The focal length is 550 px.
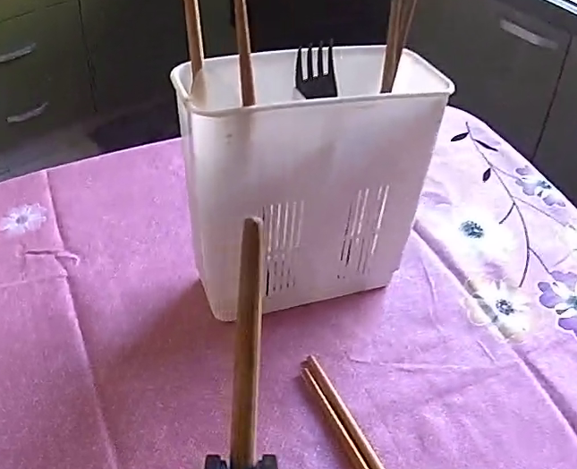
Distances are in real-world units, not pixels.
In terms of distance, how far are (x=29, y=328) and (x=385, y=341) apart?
0.240m

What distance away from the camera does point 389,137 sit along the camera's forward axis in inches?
11.45

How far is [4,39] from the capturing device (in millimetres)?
1441

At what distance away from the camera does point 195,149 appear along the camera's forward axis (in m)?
0.266

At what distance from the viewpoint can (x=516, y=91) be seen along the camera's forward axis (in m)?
0.981

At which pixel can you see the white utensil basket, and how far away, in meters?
[314,191], 0.299 meters

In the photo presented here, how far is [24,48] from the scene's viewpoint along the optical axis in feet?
4.928

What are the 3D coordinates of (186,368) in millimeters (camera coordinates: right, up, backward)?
(-62, -81, -326)

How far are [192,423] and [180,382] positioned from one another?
3.0 centimetres

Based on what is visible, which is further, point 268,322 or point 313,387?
point 268,322

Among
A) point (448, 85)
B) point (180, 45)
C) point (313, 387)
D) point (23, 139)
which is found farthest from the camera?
point (180, 45)

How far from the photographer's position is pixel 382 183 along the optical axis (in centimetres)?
31.4

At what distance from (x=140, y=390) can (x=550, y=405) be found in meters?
0.263

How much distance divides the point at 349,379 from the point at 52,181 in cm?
32.0

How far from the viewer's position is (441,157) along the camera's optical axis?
0.527 m

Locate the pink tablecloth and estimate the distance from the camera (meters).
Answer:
(28,433), 0.281 meters

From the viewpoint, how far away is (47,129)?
1.734m

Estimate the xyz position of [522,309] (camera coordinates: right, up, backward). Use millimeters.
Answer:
(176, -49, -383)

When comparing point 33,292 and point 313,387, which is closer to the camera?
point 313,387
